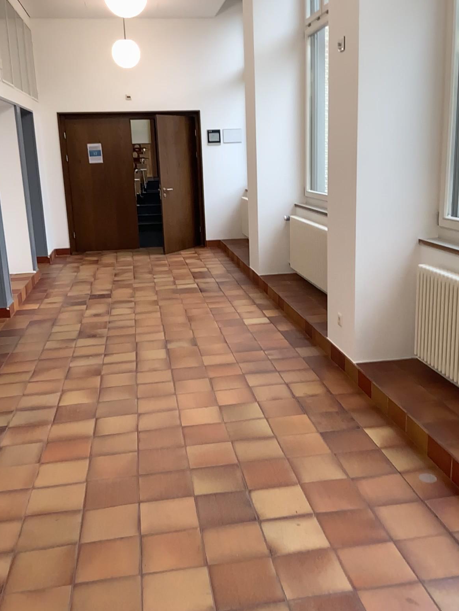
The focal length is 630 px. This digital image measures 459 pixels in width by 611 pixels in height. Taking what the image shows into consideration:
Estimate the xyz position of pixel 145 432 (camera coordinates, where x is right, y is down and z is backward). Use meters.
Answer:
(-0.48, 0.72, -3.60)

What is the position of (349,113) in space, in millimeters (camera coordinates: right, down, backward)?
(769, -1233, -3994)

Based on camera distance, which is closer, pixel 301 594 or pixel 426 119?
pixel 301 594

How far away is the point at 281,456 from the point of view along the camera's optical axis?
129 inches

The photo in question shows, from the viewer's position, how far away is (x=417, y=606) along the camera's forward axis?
2.18 m

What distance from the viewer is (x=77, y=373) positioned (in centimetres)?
463

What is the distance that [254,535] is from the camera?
2.61 meters

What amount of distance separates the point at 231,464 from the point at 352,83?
244 cm

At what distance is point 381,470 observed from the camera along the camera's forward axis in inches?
122

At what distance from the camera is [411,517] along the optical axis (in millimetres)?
2704

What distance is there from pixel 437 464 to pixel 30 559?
6.20 ft

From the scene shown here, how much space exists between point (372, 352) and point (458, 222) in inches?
40.8

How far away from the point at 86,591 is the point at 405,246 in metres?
2.84

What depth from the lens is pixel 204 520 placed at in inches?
108

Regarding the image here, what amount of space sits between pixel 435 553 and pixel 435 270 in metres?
1.76

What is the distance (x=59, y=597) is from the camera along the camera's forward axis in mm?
2293

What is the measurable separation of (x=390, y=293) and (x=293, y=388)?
0.90 meters

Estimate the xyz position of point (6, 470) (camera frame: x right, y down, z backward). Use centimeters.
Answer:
(-112, 83, -321)

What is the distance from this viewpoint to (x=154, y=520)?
2740 millimetres
